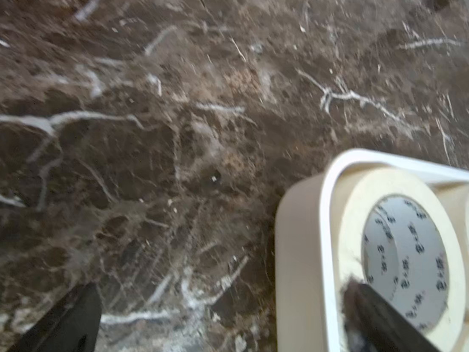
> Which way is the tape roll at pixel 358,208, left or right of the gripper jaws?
right
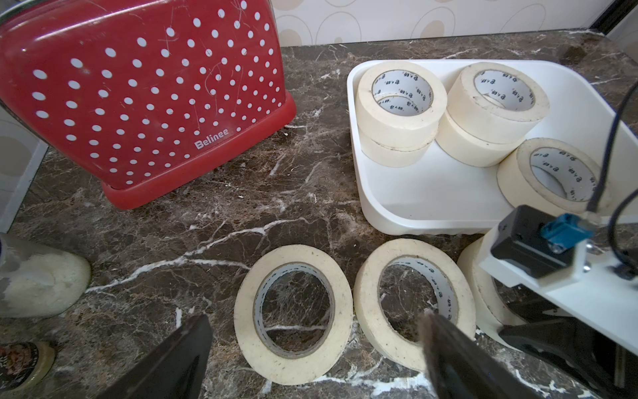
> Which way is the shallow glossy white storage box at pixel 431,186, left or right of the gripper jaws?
right
